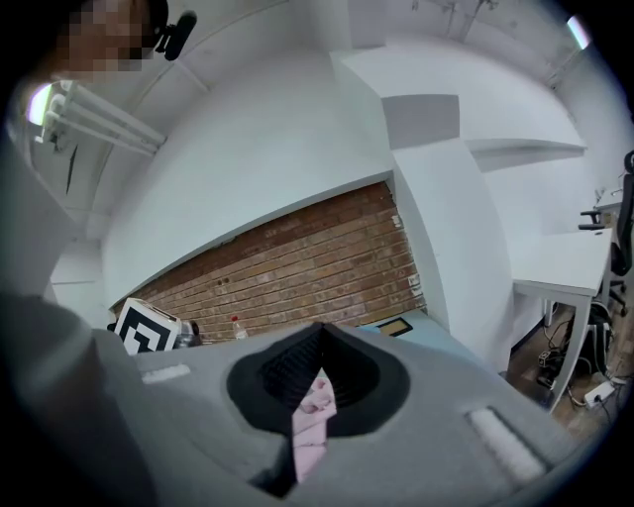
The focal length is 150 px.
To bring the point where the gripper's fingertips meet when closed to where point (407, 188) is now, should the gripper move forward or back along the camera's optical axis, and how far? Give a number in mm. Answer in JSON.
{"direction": "forward", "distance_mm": 422}

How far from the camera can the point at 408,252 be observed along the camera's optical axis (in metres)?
0.684

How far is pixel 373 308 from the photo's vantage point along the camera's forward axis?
27.62 inches

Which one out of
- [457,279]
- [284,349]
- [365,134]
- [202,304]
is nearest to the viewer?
[284,349]

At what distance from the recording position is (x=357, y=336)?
0.265ft

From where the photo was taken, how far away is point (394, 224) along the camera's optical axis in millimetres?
700

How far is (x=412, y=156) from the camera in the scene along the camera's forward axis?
0.509 metres

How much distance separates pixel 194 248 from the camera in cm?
74.5

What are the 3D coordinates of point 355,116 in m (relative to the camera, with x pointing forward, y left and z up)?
(0.610, -0.173, 0.678)

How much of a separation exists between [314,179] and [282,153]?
0.766ft

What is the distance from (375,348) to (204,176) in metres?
1.146

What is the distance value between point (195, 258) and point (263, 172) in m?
0.802

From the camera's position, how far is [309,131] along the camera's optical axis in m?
0.647

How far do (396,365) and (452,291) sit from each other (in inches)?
25.38

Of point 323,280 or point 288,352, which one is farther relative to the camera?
point 323,280

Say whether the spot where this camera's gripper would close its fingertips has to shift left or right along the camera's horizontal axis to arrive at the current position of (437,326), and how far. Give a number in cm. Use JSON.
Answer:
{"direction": "right", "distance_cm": 45.8}

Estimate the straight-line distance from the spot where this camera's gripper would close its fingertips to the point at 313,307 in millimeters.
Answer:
695

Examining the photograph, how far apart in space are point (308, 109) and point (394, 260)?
941mm

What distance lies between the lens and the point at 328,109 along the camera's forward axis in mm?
635

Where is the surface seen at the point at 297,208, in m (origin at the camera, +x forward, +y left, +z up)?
(0.711, 0.115, 0.197)

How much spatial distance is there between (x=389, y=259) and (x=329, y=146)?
2.039 ft

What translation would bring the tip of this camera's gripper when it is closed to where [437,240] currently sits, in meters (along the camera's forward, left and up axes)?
(0.381, -0.448, 0.087)

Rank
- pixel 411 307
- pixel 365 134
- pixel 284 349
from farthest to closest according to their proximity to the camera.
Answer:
1. pixel 411 307
2. pixel 365 134
3. pixel 284 349

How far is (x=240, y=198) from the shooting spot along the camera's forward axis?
2.281 feet

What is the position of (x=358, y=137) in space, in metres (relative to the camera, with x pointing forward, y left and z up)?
(0.607, -0.175, 0.532)

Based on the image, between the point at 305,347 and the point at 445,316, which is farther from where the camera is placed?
the point at 445,316
